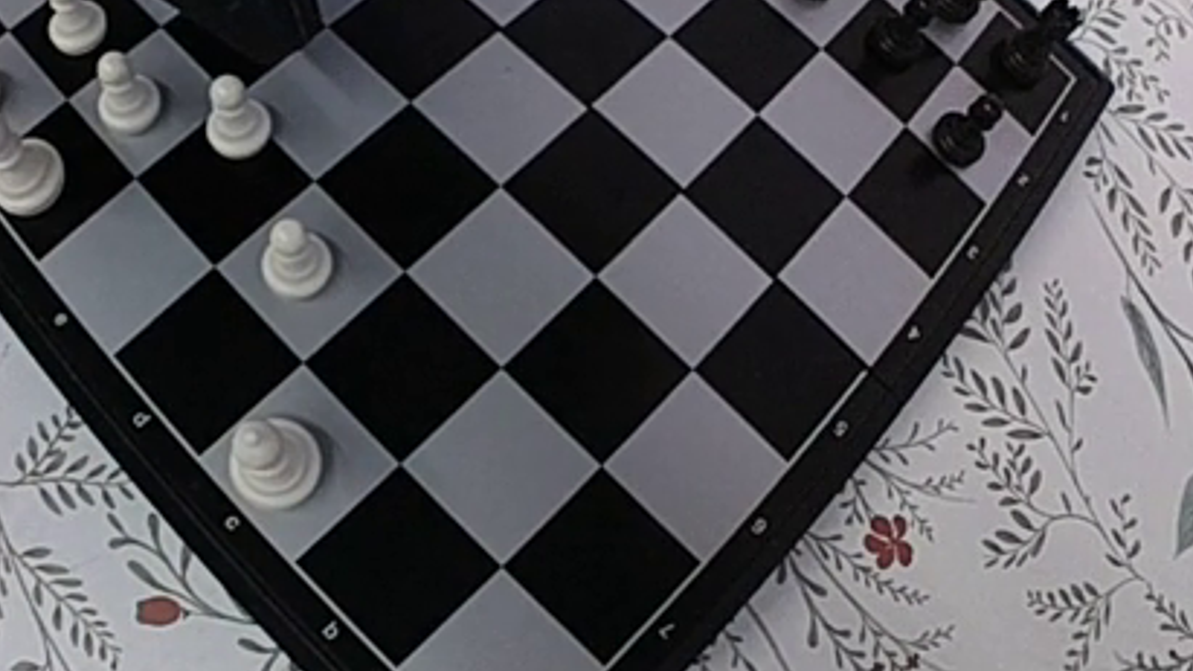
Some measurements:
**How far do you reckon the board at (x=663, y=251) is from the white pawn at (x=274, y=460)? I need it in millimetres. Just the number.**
103

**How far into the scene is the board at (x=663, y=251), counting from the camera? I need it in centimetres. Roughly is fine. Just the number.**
23

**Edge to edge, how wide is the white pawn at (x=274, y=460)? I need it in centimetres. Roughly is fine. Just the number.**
2

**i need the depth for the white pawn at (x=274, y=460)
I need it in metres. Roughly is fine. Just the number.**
0.20

